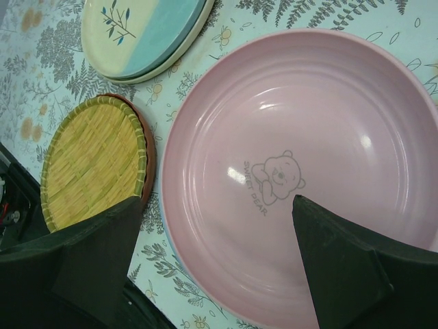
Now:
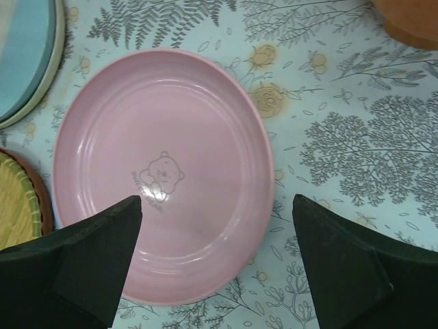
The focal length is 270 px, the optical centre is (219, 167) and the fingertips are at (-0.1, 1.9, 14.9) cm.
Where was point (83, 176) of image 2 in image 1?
[194, 150]
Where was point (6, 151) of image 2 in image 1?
[132, 106]
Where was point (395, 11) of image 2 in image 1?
out of view
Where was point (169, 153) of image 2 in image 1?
[293, 154]
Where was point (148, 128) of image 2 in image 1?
[277, 119]
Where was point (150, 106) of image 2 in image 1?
[286, 96]
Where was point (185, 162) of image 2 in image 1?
[310, 170]
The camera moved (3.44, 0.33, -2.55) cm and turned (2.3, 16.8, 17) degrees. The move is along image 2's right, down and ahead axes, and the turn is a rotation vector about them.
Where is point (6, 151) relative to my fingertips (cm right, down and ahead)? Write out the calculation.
Same point in image 1: (132, 106)
Lens distortion: small, but the parallax is too slight for a reliable depth
Estimated depth ≈ 27.2 cm
Right of the camera ≈ -21.8 cm
Down from the camera ≈ -1.6 cm
From the fingertips = (right, down, depth) - fingertips = (-21.8, -1.6, 27.2) - (-0.1, 1.9, 14.9) = (-21.7, -3.5, 12.3) cm
Between the fingers? no
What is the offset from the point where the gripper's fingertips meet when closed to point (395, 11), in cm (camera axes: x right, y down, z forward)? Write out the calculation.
Same point in image 1: out of view, so can't triangulate
Estimated depth ≈ 16.7 cm
Right of the camera ≈ 11.1 cm
Down from the camera ≈ -9.8 cm
From the fingertips = (right, down, depth) - fingertips = (11.1, -9.8, 16.7) - (-0.1, 1.9, 14.9) = (11.2, -11.7, 1.8) cm
Between the fingers? no
